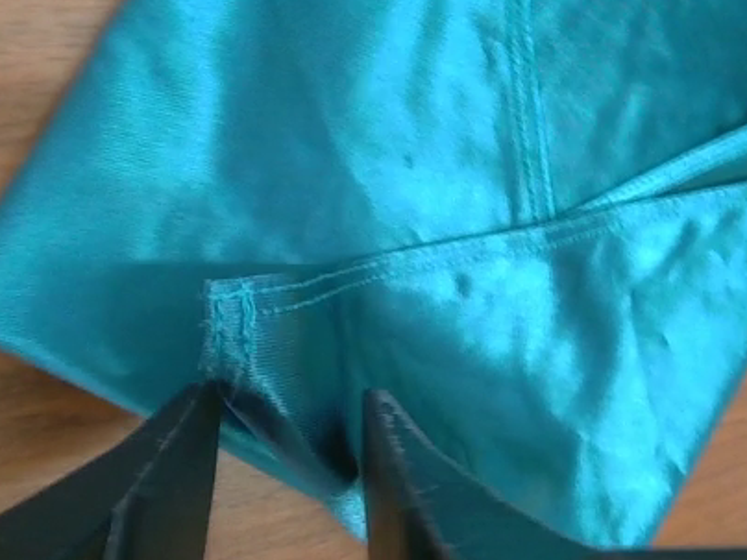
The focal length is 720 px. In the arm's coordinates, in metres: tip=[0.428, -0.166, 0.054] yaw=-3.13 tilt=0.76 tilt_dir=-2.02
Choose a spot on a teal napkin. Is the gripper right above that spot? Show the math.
Teal napkin: at (490, 130)
Spot straight below the gripper: (256, 375)
Gap right in the image ≈ 0.074 m
Gap up in the image ≈ 0.058 m
Image right, in the arm's axes = (cos(yaw), sin(yaw)) = (cos(-3.13), sin(-3.13)) = (-1.000, -0.012)
Image up, in the arm's axes = (-sin(yaw), cos(yaw)) = (0.012, -1.000)
Move = gap right × image right + gap up × image up = 0.074 × (-1.000, -0.012) + 0.058 × (0.012, -1.000) = (-0.073, -0.059) m
New position = tip + move = (0.428, -0.166) + (-0.073, -0.059) = (0.355, -0.225) m
Distance to move = √((-0.073)² + (-0.059)²) = 0.094 m
Lined up (within 0.02 m)? 0.094 ≥ 0.02, so no
